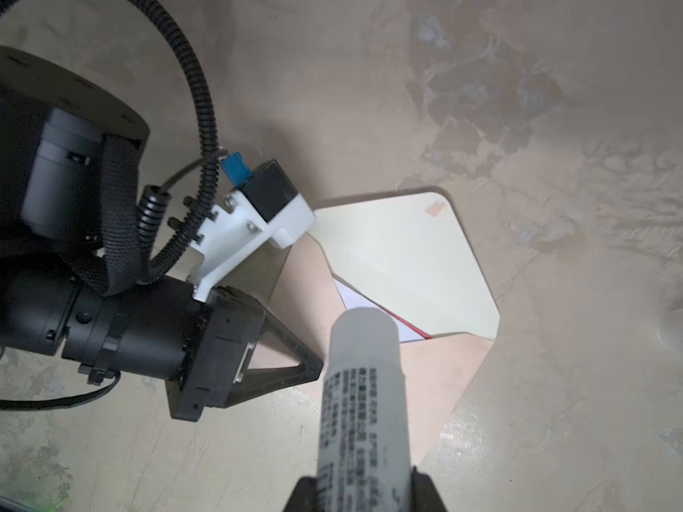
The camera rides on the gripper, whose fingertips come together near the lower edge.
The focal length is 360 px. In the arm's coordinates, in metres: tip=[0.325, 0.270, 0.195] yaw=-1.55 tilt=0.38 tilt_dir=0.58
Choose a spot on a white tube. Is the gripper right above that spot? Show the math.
White tube: at (364, 379)
Where the gripper would land: (409, 330)
Gap right in the picture ≈ 0.001 m
Gap up in the picture ≈ 0.029 m (measured parallel to the ground, though from here the point appears below the landing spot)
Picture right, in the arm's axes = (cos(yaw), sin(yaw)) = (cos(-1.55), sin(-1.55)) = (0.021, -1.000)
Picture up, in the arm's axes = (-sin(yaw), cos(yaw)) = (1.000, 0.021)
Move = gap right × picture right + gap up × picture up = 0.001 × (0.021, -1.000) + 0.029 × (1.000, 0.021) = (0.029, 0.000) m
Goal = tip + move = (0.325, 0.270) + (0.029, 0.000) = (0.354, 0.270) m
Length of the move = √(0.029² + 0.000²) = 0.029 m
Lined up (within 0.02 m)? 0.029 ≥ 0.02, so no
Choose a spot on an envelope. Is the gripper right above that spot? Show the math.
Envelope: at (444, 379)
Where the gripper would land: (409, 330)
Gap right in the picture ≈ 0.026 m
Gap up in the picture ≈ -0.035 m
Picture right, in the arm's axes = (cos(yaw), sin(yaw)) = (cos(-1.55), sin(-1.55)) = (0.021, -1.000)
Picture up, in the arm's axes = (-sin(yaw), cos(yaw)) = (1.000, 0.021)
Move = gap right × picture right + gap up × picture up = 0.026 × (0.021, -1.000) + (-0.035) × (1.000, 0.021) = (-0.034, -0.027) m
Goal = tip + move = (0.325, 0.270) + (-0.034, -0.027) = (0.291, 0.243) m
Length of the move = √((-0.034)² + (-0.027)²) = 0.043 m
Lined up (within 0.02 m)? 0.043 ≥ 0.02, so no
